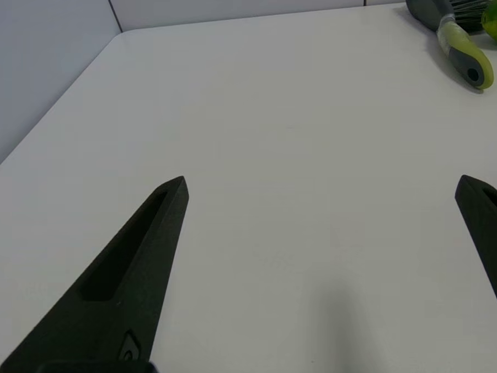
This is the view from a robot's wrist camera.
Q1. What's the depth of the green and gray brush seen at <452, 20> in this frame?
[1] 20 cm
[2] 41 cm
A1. 2

